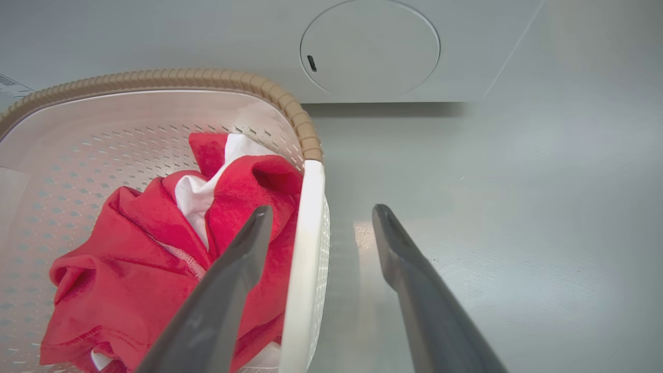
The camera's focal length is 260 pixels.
Operator: Say how far the surface at column 80, row 59 is from the surface at column 51, row 335.
Robot: approximately 279 mm
Operator: What's the camera's distance to the surface at column 51, row 335?
Robot: approximately 157 mm
Operator: I'm checking: the surface at column 80, row 59 further than 200 mm from the camera?
Robot: yes
